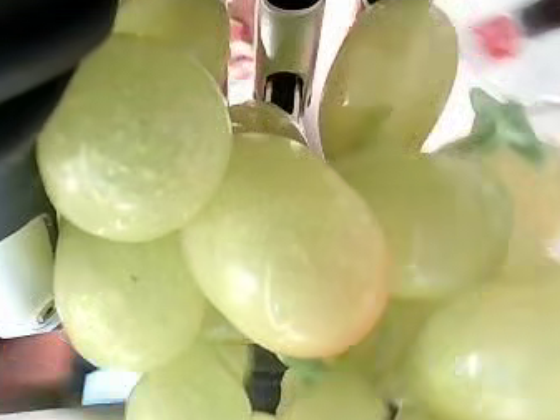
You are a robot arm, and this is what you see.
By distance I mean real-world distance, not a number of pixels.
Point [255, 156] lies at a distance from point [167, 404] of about 4.9 cm.
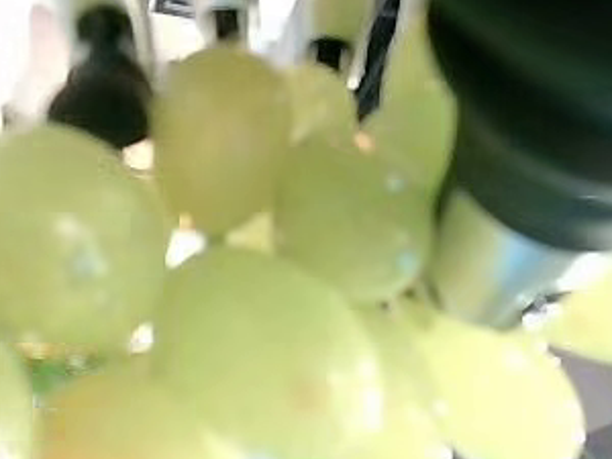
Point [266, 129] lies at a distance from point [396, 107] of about 2.2 cm.
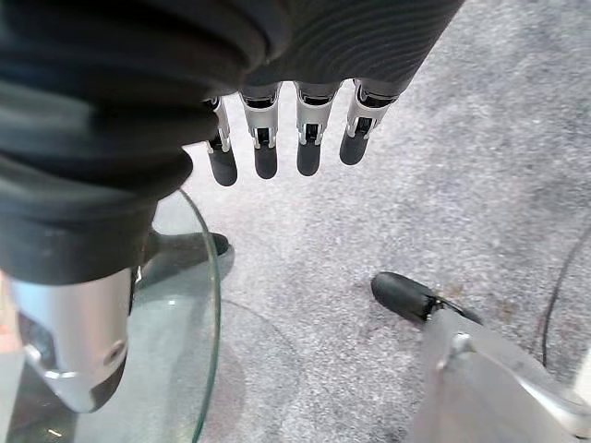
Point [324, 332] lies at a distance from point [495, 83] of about 64.1 cm.
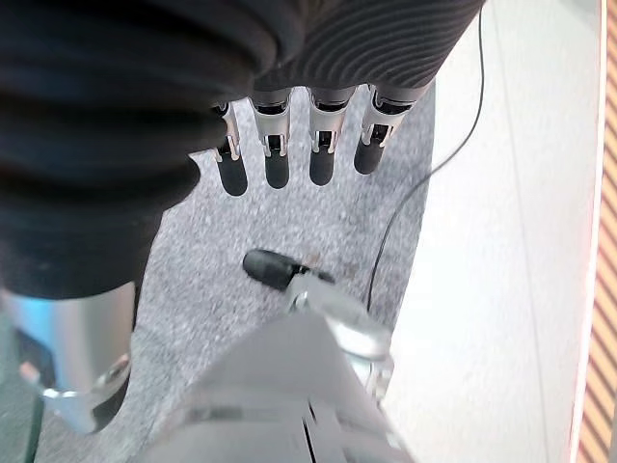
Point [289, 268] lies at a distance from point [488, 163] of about 53.4 cm.
